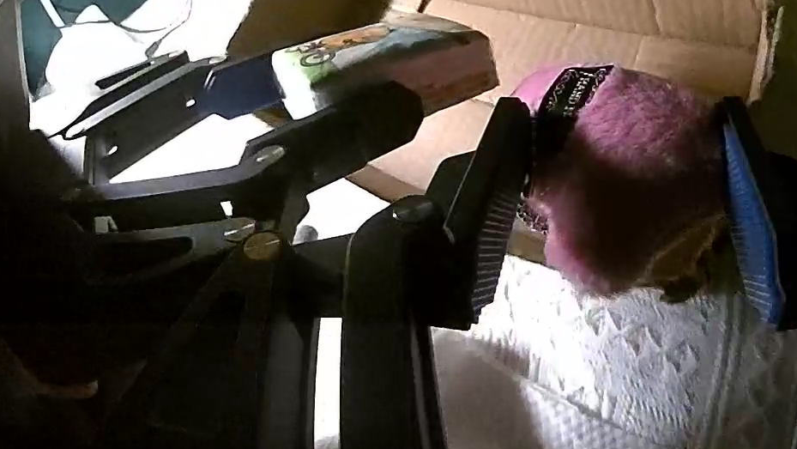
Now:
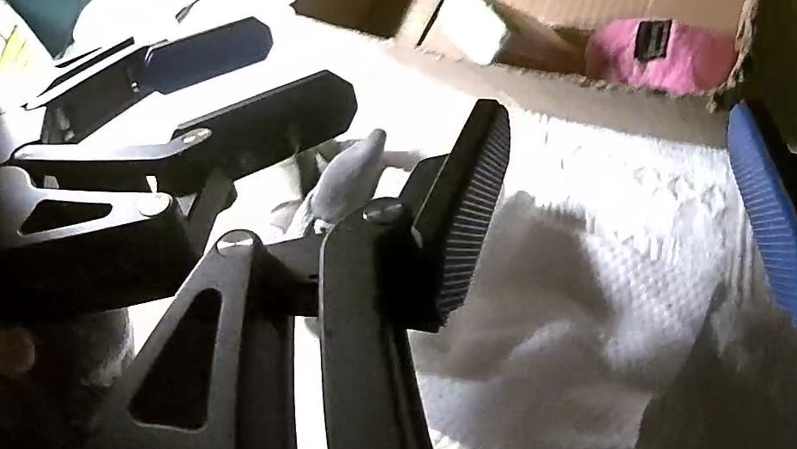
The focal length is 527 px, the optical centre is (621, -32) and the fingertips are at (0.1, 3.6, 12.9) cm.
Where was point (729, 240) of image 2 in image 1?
[697, 406]
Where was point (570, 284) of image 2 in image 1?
[503, 435]
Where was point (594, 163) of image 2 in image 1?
[543, 295]
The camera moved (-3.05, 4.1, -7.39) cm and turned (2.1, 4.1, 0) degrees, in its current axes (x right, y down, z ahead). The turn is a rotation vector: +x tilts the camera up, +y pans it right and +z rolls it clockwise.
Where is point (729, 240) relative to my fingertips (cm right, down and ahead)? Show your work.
Same point in image 1: (697, 406)
Lens distortion: too large to triangulate
Estimated depth ~ 20.7 cm
Right of the camera ~ 4.8 cm
Down from the camera ~ 12.0 cm
Offset = (right, down, depth) - fingertips = (4.8, 12.0, 20.7) - (0.1, 3.6, 12.9) = (4.7, 8.4, 7.8) cm
Is that point where the fingertips would close? no
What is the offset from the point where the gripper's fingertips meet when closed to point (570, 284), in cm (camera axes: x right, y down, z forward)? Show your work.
Same point in image 1: (503, 435)
Lens distortion: too large to triangulate
Estimated depth ~ 20.3 cm
Right of the camera ~ -2.2 cm
Down from the camera ~ 14.0 cm
Offset = (right, down, depth) - fingertips = (-2.2, 14.0, 20.3) - (0.1, 3.6, 12.9) = (-2.3, 10.4, 7.4) cm
Is that point where the fingertips would close? no
